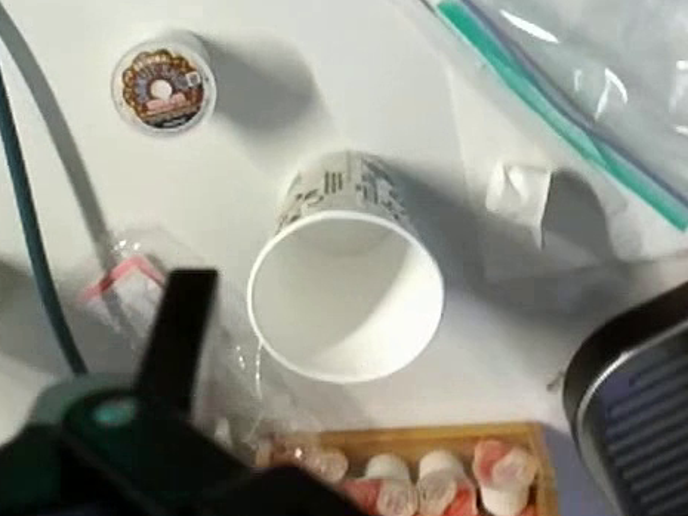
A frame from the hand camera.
> How far is point column 216, row 164 from me, looking through this camera?
about 22.9 inches
> Find the distance between point column 561, row 232 and point column 79, row 166.
about 10.5 inches
> i need the depth for point column 153, row 197
about 23.3 inches
> How far back from the lens is point column 213, row 95?
about 20.4 inches
> In this picture, how far from the camera is point column 561, row 232?
about 23.8 inches
> Need depth of point column 453, row 144 from the camera.
about 22.9 inches
> Can you estimate how far point column 409, row 36 is from point column 216, row 164?
about 4.9 inches
